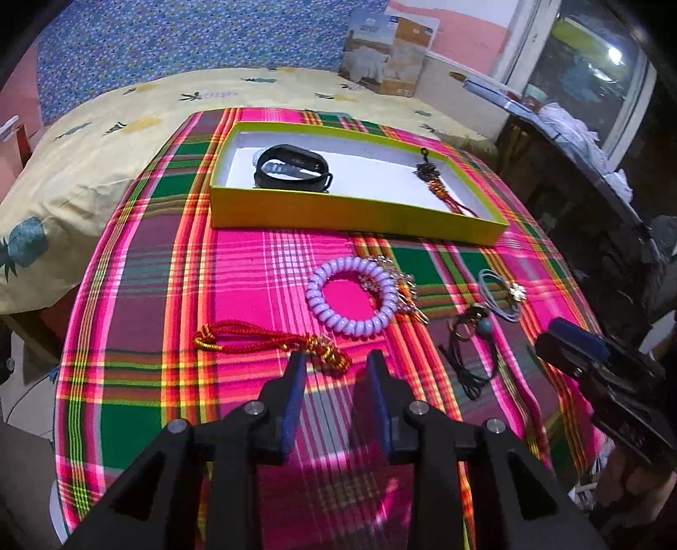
Q1. In this picture, how far from the camera is point column 517, row 263? Tell me briefly.
A1. 246 millimeters or so.

Q2. What is the Euclidean distance between point column 517, row 263 and point column 414, row 163? Answer in a sentence.
A2. My estimate is 184 millimeters.

Q3. Less than 140 millimeters between the lens and point column 414, row 163?
A3. no

Q4. Looking at this photo, what's the depth of point column 192, row 334? Tell me briefly.
A4. Estimated at 121 millimeters.

Q5. Say which is nearer to the lens: point column 480, row 292 or point column 327, row 329. Tell me briefly.
A5. Point column 327, row 329, by the look of it.

Q6. Compute the depth of point column 515, row 306 in camera coordinates. Tell me briefly.
A6. Somewhere near 195 millimeters.

